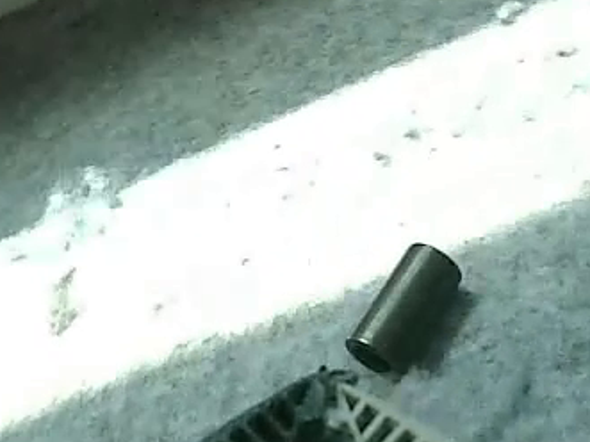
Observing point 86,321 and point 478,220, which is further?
point 86,321

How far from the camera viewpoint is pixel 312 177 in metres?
0.280

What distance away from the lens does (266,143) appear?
30.1 cm

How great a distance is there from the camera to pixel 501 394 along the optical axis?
20.0 centimetres

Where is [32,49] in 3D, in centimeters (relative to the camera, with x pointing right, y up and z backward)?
(-12.6, 8.3, -41.1)

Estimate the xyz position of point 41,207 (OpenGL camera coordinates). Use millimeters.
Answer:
(-98, 5, -326)

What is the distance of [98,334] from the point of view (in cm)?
27.0

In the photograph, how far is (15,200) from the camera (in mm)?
336

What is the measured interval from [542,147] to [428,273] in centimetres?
6.5

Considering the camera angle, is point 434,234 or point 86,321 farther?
point 86,321

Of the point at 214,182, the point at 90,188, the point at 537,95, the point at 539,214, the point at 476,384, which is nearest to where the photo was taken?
the point at 476,384

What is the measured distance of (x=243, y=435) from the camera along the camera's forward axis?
11.0cm

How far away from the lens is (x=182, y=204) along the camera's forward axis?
0.973 ft

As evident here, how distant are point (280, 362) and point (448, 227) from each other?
2.56 inches

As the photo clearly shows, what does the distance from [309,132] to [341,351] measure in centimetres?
9.7

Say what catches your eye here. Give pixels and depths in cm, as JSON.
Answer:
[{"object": "loose sleeve", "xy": [401, 309], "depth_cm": 21.2}]

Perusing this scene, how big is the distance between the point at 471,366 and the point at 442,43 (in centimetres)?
14.0

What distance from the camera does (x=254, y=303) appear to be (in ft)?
0.828
